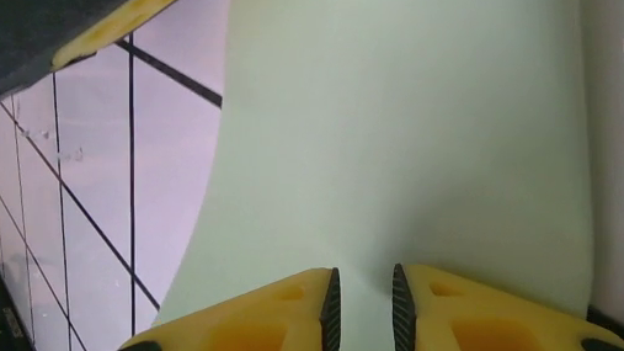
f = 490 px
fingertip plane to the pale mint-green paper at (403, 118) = 1.9 centimeters.
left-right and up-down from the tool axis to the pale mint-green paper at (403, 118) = Right: 0.7 centimeters / up: 2.7 centimeters.
